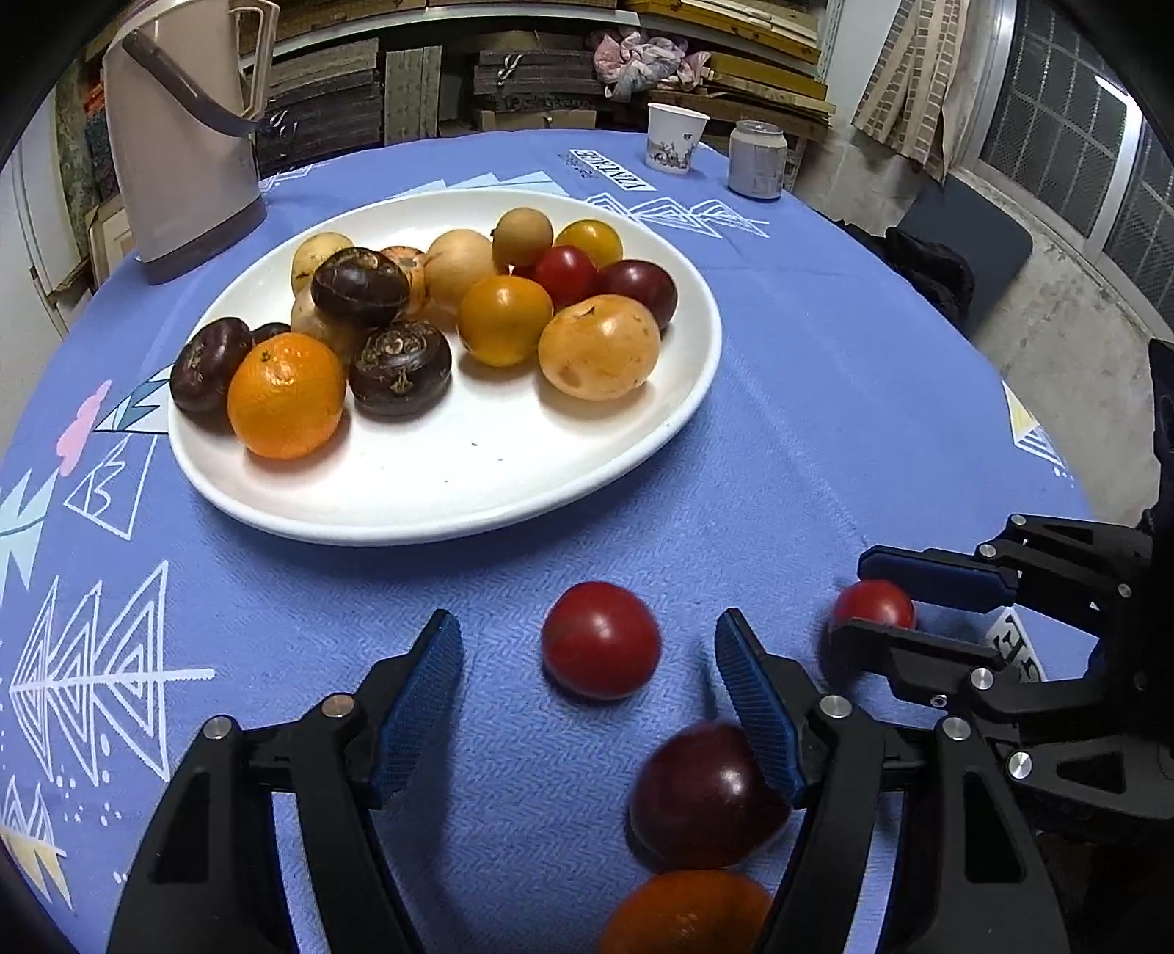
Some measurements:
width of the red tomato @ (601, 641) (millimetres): 31
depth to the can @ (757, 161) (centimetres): 36.0
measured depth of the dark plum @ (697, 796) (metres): 0.083
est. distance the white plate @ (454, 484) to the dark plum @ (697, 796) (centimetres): 12.0
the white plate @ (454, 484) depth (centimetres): 14.9
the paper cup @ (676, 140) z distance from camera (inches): 15.1
